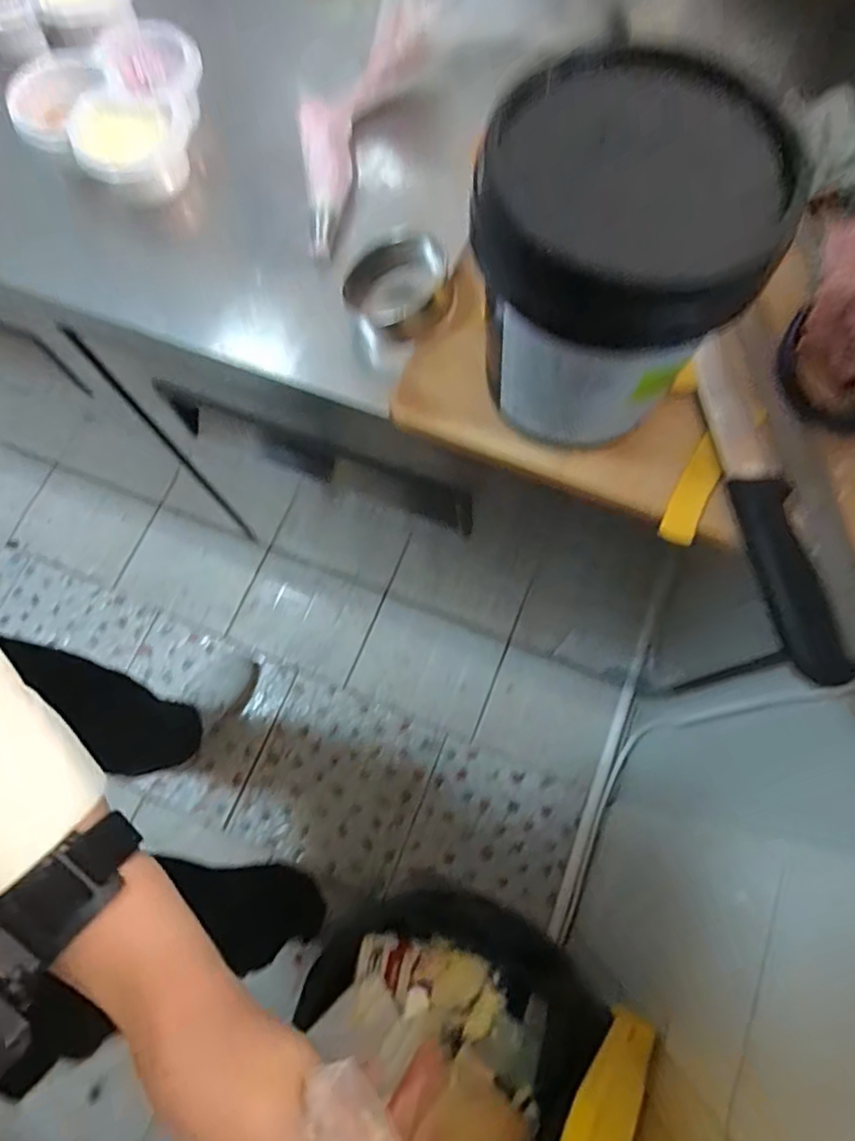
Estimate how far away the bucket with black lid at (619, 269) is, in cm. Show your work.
Endpoints: (608, 43), (608, 443)
True size ≈ 20.5 cm
Size in the image = 443 − 43 = 400 px
Focal length ≈ 620 px
Depth = focal length × true size / size in the image = 620 × 20.5 / 400 = 31.8 cm
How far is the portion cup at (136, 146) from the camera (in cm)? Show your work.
Endpoints: (66, 130), (191, 130)
True size ≈ 9.6 cm
Size in the image = 191 − 66 = 125 px
Depth = focal length × true size / size in the image = 620 × 9.6 / 125 = 47.6 cm
